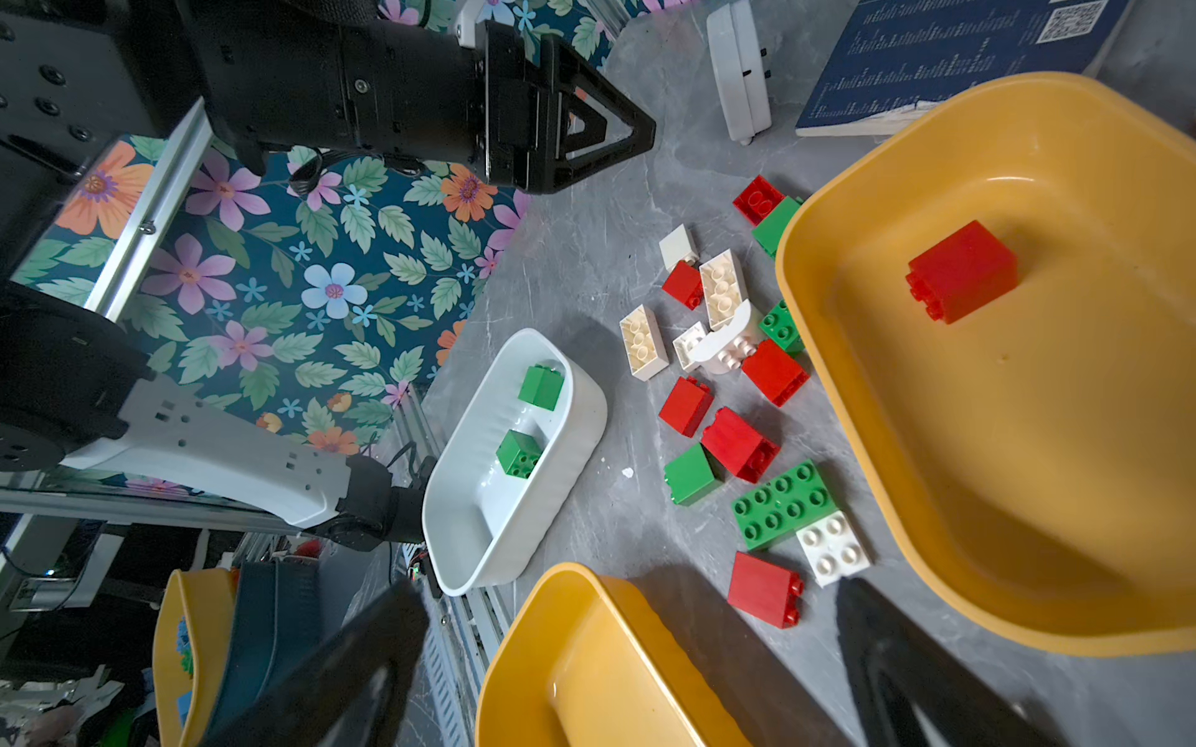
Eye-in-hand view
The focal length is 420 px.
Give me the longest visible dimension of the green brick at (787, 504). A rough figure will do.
Approximately 6 centimeters.
